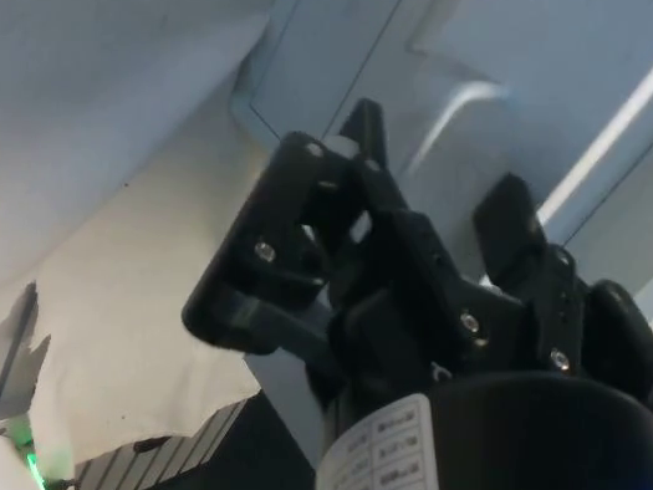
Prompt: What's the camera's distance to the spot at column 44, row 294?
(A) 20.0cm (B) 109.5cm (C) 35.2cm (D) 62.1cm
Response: (D) 62.1cm

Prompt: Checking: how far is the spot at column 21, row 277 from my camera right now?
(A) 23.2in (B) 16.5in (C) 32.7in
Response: (A) 23.2in

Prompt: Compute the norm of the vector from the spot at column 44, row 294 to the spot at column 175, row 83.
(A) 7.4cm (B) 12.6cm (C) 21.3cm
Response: (C) 21.3cm

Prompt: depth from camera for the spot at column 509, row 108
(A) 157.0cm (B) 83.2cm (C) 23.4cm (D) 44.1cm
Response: (D) 44.1cm

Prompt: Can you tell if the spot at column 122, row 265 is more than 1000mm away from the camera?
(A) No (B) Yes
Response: (A) No

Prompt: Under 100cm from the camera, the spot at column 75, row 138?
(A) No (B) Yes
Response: (B) Yes

